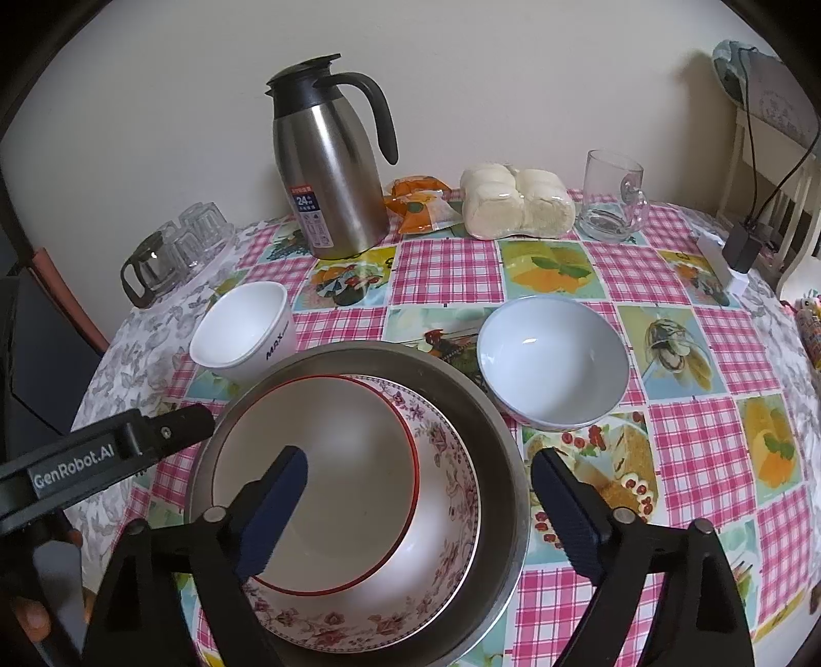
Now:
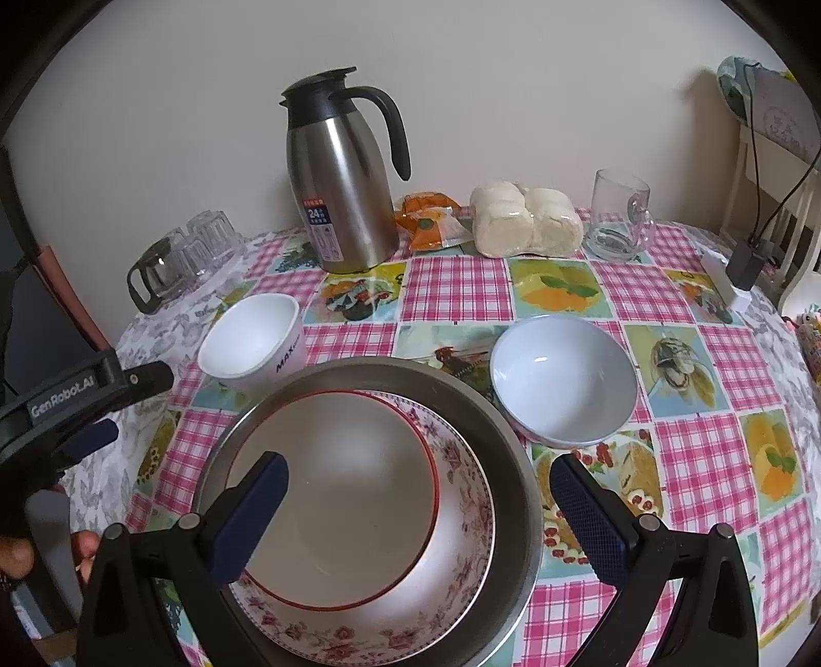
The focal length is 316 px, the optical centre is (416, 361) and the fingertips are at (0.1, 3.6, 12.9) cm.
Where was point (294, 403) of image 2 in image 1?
[279, 389]
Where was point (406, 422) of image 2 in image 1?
[389, 406]
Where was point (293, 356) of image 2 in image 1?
[283, 343]
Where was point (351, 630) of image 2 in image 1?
[341, 615]
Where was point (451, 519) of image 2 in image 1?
[437, 502]
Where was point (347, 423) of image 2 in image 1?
[333, 408]
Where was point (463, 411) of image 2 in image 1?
[449, 395]
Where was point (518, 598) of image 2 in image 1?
[504, 585]
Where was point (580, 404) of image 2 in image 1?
[571, 385]
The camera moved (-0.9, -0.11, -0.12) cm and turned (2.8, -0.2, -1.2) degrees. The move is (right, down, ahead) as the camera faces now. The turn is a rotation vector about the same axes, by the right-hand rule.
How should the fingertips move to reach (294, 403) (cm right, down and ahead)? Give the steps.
Same point in image 1: (279, 389)
Lens distortion: too large to triangulate
Depth ≈ 16.6 cm
Right of the camera ≈ -6.8 cm
Down from the camera ≈ 2.3 cm
Offset = (right, down, depth) - fingertips = (-6.8, 2.3, 16.6) - (0.1, 3.6, 12.9) = (-6.9, -1.3, 3.7) cm
Would the fingertips close on that exact spot? no
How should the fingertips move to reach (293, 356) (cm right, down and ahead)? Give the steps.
Same point in image 1: (283, 343)
Lens distortion: small
Corrected for the turn = (283, 343) rotated by (-2.8, 0.2, 1.2) degrees = (285, 356)
Parallax in x = 285 - 293 = -8 px, too small to triangulate
Depth ≈ 28.1 cm
Right of the camera ≈ -11.5 cm
Down from the camera ≈ -0.5 cm
Offset = (right, down, depth) - fingertips = (-11.5, -0.5, 28.1) - (0.1, 3.6, 12.9) = (-11.6, -4.1, 15.2) cm
Would the fingertips close on that exact spot? no
